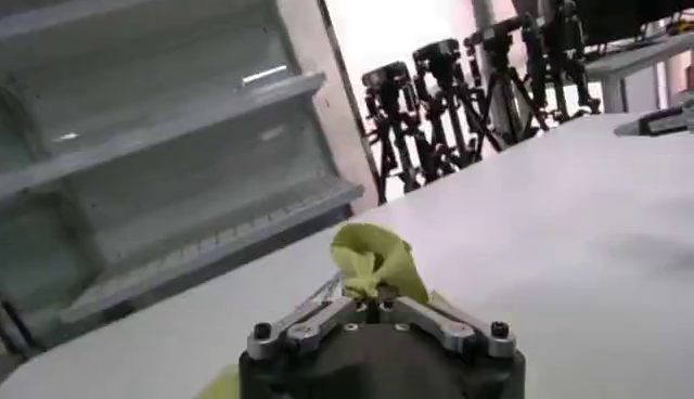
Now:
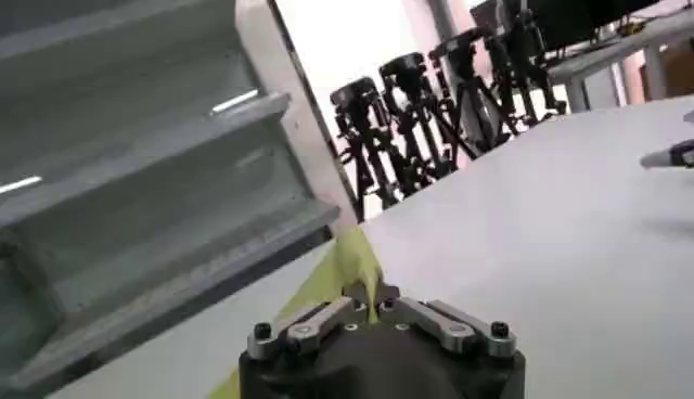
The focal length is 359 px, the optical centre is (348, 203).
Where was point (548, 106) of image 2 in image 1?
[581, 103]
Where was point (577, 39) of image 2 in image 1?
[621, 35]
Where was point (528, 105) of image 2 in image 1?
[560, 101]
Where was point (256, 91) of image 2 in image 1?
[287, 66]
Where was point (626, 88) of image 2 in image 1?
[668, 89]
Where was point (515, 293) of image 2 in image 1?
[520, 274]
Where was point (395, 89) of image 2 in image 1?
[427, 74]
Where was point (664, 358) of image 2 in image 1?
[636, 333]
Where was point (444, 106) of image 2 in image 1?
[474, 95]
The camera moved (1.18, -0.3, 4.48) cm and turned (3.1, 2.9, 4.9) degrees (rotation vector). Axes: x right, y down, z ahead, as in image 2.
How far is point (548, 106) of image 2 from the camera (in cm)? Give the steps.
In image 1: (581, 103)
Lens distortion: small
Without the rotation = (581, 103) rotated by (-3.1, -2.9, -4.9) degrees = (545, 108)
Shift in x = 545 - 548 = -3 px, too small to triangulate
Depth: about 145.6 cm
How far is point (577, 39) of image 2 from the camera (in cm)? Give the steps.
In image 1: (621, 35)
Lens distortion: small
Without the rotation = (621, 35) rotated by (-3.1, -2.9, -4.9) degrees = (574, 43)
Shift in y = 43 - 39 = 4 px, too small to triangulate
Depth: about 166.5 cm
